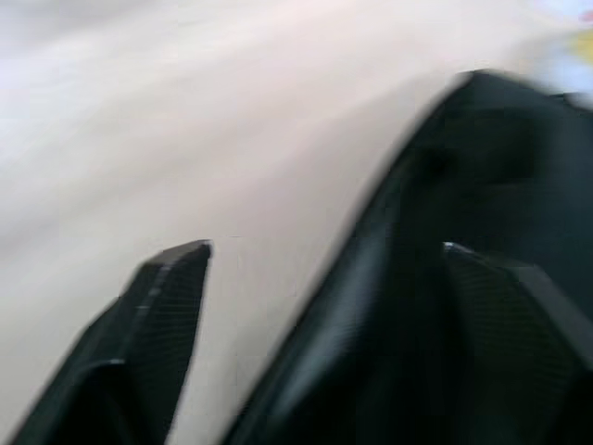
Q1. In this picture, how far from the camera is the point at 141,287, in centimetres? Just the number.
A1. 6.8

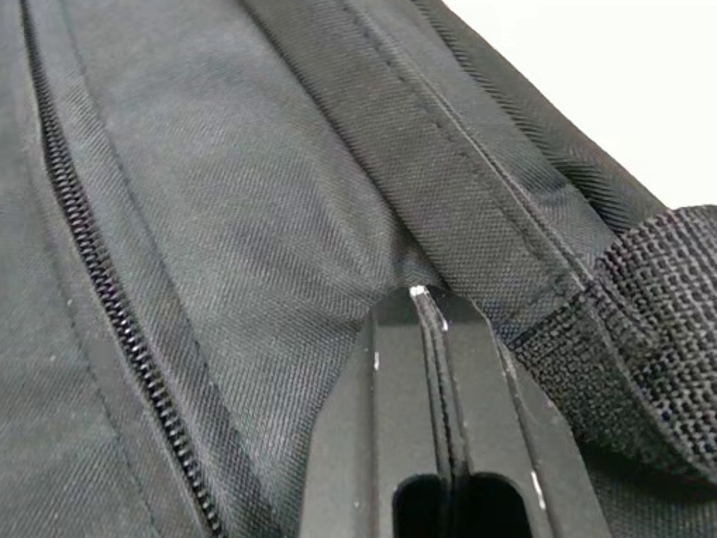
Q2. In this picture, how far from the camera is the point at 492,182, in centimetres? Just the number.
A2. 9.5

